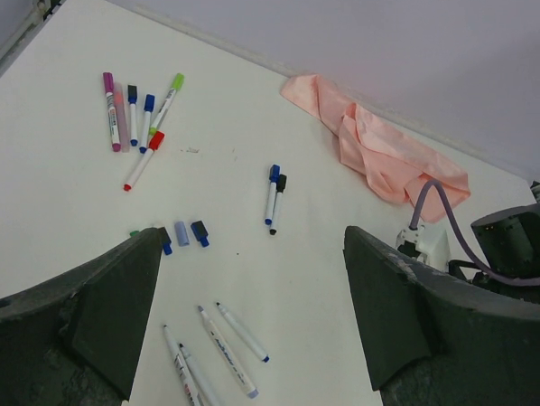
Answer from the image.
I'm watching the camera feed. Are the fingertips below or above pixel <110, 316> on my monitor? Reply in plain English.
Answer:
The fingertips appear above pixel <110, 316> in the 2D image.
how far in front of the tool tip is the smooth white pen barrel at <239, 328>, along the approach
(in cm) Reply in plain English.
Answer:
5.3 centimetres ahead.
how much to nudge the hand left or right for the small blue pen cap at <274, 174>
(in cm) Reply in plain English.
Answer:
Maybe 3.2 centimetres to the right.
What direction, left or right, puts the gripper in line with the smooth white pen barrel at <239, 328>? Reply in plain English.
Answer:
The smooth white pen barrel at <239, 328>? left.
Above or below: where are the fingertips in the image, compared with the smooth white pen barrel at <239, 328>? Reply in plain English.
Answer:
The fingertips appear above the smooth white pen barrel at <239, 328> in the image.
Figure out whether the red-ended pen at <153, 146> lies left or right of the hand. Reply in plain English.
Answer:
That's left.
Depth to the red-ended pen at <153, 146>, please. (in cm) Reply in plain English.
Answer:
Depth: 48.6 centimetres.
